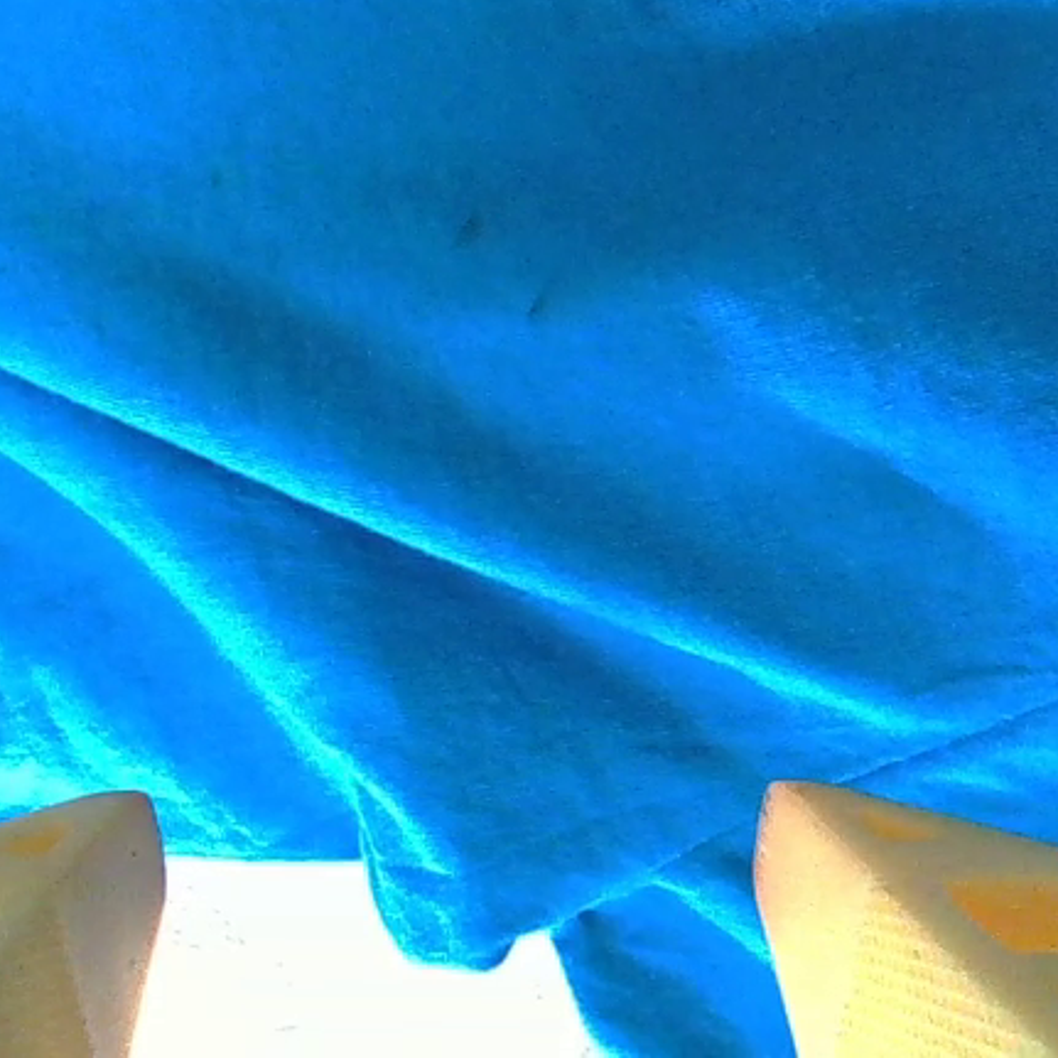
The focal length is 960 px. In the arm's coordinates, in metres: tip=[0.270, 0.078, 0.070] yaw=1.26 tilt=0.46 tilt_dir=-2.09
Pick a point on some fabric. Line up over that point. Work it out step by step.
Fabric: at (438, 381)
Going straight down, the gripper lands at: (608, 607)
Gap right in the image ≈ -0.028 m
Gap up in the image ≈ 0.030 m
Image right, in the arm's axes = (cos(yaw), sin(yaw)) = (cos(1.26), sin(1.26)) = (0.306, 0.952)
Image up, in the arm's axes = (-sin(yaw), cos(yaw)) = (-0.952, 0.306)
Move = gap right × image right + gap up × image up = -0.028 × (0.306, 0.952) + 0.030 × (-0.952, 0.306) = (-0.037, -0.017) m
Target = tip + move = (0.270, 0.078) + (-0.037, -0.017) = (0.233, 0.061) m
Distance to move = √((-0.037)² + (-0.017)²) = 0.041 m
Lined up before moving (within 0.02 m)? 0.041 ≥ 0.02, so no
